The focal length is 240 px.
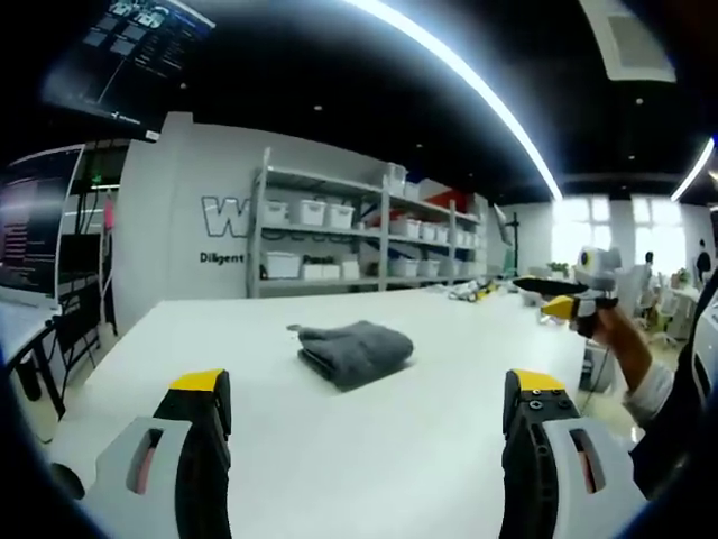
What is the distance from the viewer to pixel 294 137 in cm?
314.0

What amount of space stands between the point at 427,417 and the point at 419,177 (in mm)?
4952

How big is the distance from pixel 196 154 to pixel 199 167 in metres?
0.21

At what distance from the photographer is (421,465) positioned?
0.18 m

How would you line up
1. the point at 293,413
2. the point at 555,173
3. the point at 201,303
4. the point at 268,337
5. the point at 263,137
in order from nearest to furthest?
the point at 293,413 < the point at 268,337 < the point at 201,303 < the point at 263,137 < the point at 555,173

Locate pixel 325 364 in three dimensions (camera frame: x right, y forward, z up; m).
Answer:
(-0.069, 0.406, -0.174)

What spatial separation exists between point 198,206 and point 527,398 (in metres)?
3.26

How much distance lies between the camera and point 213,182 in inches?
97.51

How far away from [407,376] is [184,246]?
299.9 cm

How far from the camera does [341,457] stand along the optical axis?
0.20 meters

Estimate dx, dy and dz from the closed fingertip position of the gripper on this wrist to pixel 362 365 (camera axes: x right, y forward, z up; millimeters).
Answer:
(1, 258, -114)

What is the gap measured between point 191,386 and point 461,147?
14.969ft

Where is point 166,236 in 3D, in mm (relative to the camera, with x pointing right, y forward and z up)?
(-2394, 2131, 395)

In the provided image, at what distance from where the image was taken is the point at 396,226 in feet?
11.50

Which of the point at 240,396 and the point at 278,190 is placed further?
the point at 278,190

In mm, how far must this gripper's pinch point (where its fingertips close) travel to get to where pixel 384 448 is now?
187

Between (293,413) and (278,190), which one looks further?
(278,190)

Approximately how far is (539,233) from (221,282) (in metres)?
6.65

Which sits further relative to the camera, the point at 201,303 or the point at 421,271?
the point at 421,271

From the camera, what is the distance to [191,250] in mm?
2359

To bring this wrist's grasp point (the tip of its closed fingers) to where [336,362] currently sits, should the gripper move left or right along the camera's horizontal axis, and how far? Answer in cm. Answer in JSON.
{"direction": "left", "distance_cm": 4.4}

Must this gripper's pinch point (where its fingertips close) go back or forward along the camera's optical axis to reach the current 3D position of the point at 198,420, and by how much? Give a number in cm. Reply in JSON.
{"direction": "back", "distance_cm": 6.0}

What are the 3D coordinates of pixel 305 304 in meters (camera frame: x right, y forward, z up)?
(-0.264, 1.054, -0.164)

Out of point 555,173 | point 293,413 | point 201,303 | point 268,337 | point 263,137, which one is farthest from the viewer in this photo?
point 555,173

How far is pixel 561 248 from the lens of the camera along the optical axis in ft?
13.68

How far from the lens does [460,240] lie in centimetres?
429.4

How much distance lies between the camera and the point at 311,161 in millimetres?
3347
